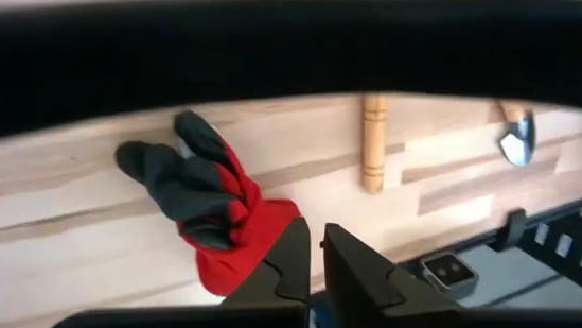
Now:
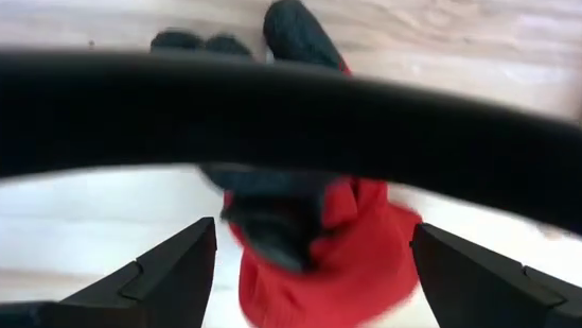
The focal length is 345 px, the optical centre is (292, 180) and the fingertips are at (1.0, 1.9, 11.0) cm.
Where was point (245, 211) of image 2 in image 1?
[190, 227]
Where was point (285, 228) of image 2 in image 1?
[214, 229]
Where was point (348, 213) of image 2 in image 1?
[243, 214]
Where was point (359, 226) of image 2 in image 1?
[252, 217]
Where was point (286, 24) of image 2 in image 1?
[188, 126]
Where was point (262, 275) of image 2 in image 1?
[209, 259]
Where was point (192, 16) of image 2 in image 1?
[131, 130]
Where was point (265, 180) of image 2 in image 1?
[197, 211]
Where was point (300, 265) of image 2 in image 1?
[227, 246]
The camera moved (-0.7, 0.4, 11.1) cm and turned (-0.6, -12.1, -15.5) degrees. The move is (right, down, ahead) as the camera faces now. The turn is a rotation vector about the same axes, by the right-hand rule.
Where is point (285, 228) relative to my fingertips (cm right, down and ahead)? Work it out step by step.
In image 1: (214, 229)
Lens distortion: small, but the point shifts too little to triangulate reliably
Estimated depth: about 10.9 cm
Right of the camera = (x - centre x) * depth / focal length = (285 - 292) * 10.9 / 345 = -0.2 cm
Down from the camera = (y - centre y) * depth / focal length = (228 - 180) * 10.9 / 345 = 1.5 cm
Offset = (right, down, depth) - fingertips = (-0.2, 1.5, 10.9) - (1.0, 1.9, 11.0) = (-1.2, -0.4, -0.1) cm
Between the fingers? yes
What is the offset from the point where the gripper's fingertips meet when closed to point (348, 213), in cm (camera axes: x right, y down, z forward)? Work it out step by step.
In image 1: (243, 214)
Lens distortion: small
Without the rotation = (243, 214) rotated by (0.6, 12.1, 15.5) degrees = (309, 206)
Parallax in x = 309 - 348 = -39 px
Pixels from centre = 309 - 292 = 17 px
Depth = (focal length * move right - pixels from centre * move ahead) / parallax = (345 * (-0.7) - 17 * 11.1) / (-39) = (-241.5 - 188.7) / (-39) = -430.2 / (-39) = 11.0 cm
Right of the camera = (x - centre x) * depth / focal length = (348 - 292) * 11.0 / 345 = 1.8 cm
Down from the camera = (y - centre y) * depth / focal length = (213 - 180) * 11.0 / 345 = 1.1 cm
Offset = (right, down, depth) - fingertips = (1.8, 1.1, 11.0) - (1.0, 1.9, 11.0) = (0.8, -0.8, 0.0) cm
Between the fingers? yes
